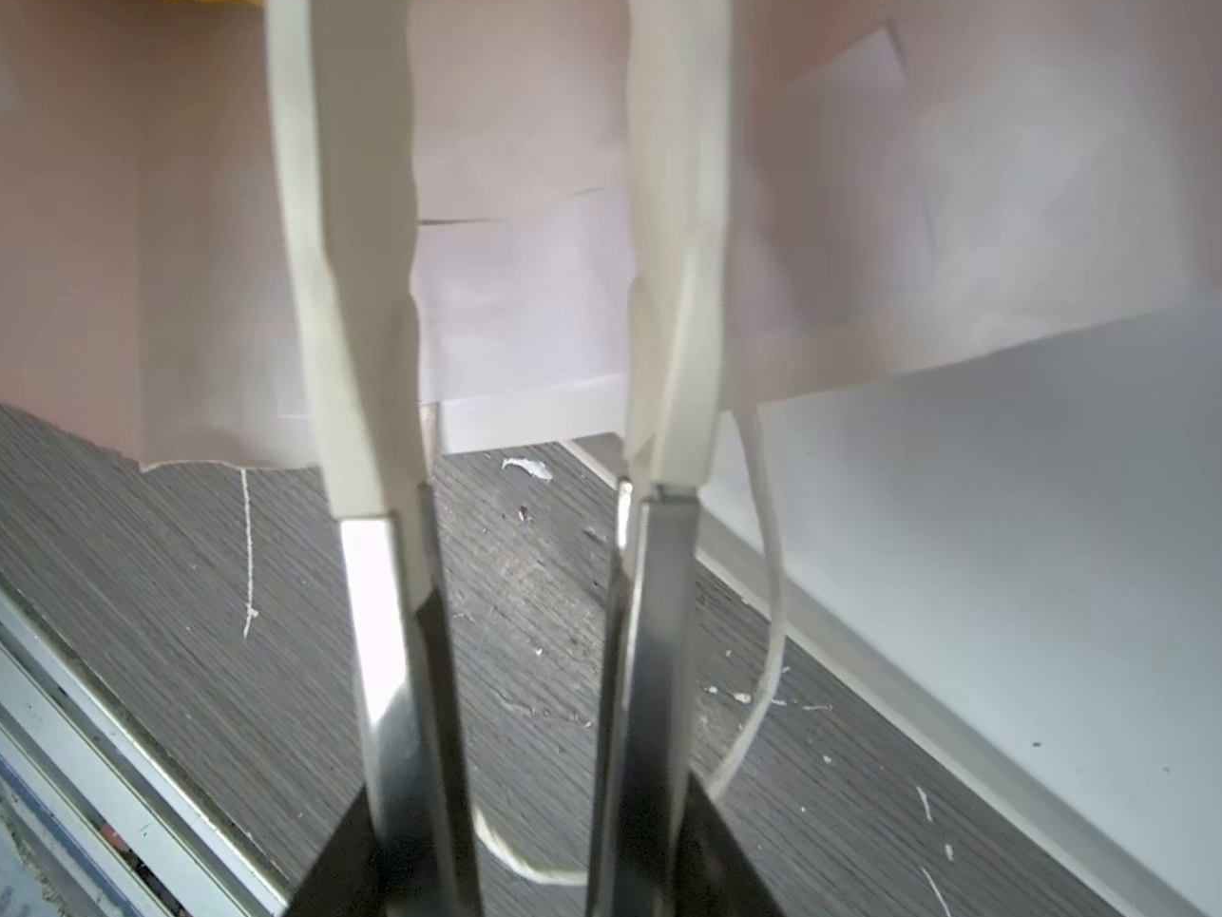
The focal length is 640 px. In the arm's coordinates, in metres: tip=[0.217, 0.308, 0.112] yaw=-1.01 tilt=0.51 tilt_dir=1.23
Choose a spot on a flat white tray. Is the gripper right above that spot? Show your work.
Flat white tray: at (1141, 543)
Where the gripper would land: (637, 584)
Gap right in the image ~ 0.119 m
Gap up in the image ~ 0.020 m
Image right, in the arm's axes = (cos(yaw), sin(yaw)) = (cos(-1.01), sin(-1.01)) = (0.532, -0.847)
Image up, in the arm's axes = (-sin(yaw), cos(yaw)) = (0.847, 0.532)
Move = gap right * image right + gap up * image up = 0.119 * (0.532, -0.847) + 0.020 * (0.847, 0.532) = (0.080, -0.090) m
Goal = tip + move = (0.217, 0.308) + (0.080, -0.090) = (0.297, 0.218) m
Length of the move = sqrt(0.080**2 + (-0.090)**2) = 0.120 m
Lined up (within 0.02 m)? 0.120 >= 0.02, so no
